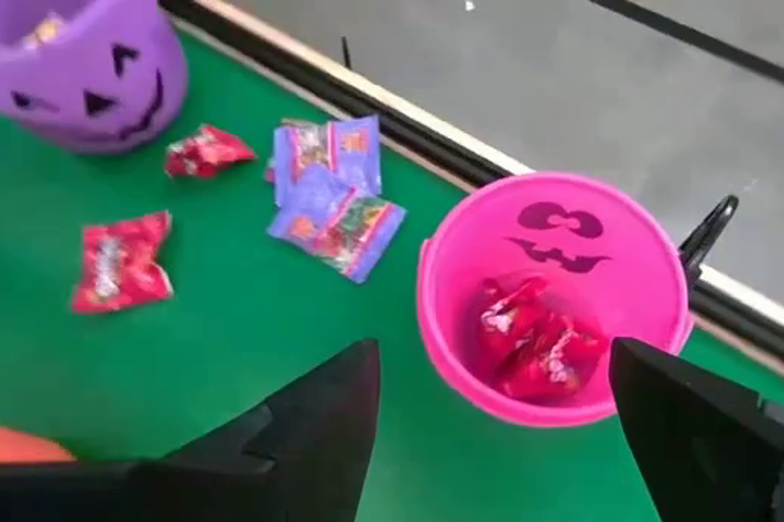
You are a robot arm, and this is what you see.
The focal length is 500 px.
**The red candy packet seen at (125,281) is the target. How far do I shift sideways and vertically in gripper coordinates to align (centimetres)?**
28.1 to the left / 9.0 down

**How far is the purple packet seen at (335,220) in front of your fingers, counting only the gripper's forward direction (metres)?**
0.312

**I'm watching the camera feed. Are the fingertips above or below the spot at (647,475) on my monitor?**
above

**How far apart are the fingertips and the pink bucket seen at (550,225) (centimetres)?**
24.8

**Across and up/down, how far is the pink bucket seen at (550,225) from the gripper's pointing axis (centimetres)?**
5.4 to the right / 3.3 down

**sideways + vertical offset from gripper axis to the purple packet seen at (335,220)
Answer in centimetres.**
11.4 to the left / 4.9 down

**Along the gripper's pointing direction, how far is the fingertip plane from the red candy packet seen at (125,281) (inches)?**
10.9

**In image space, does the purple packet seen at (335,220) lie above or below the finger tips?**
above

